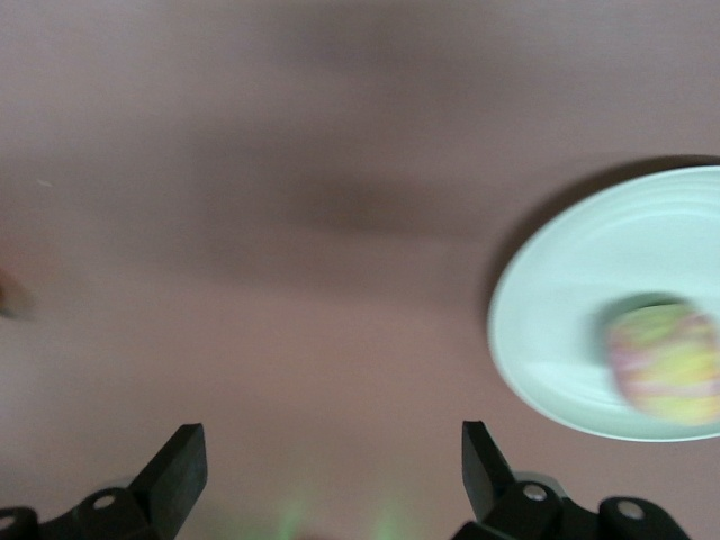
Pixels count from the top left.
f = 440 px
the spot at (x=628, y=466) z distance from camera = 40.4 cm.
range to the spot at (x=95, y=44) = 30.4 cm.
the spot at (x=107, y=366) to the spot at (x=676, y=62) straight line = 57.9 cm.
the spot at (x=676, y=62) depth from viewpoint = 23.7 cm.
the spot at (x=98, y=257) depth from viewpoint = 41.1 cm.
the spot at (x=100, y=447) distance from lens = 60.0 cm.
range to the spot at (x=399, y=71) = 27.0 cm.
